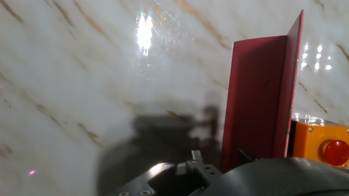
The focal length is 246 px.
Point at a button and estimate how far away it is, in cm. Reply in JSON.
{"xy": [336, 151], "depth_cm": 37.6}
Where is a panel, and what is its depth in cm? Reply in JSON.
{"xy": [260, 103], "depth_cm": 36.3}
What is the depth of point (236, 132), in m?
0.412
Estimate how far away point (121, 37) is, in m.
0.399
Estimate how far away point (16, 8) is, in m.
0.377
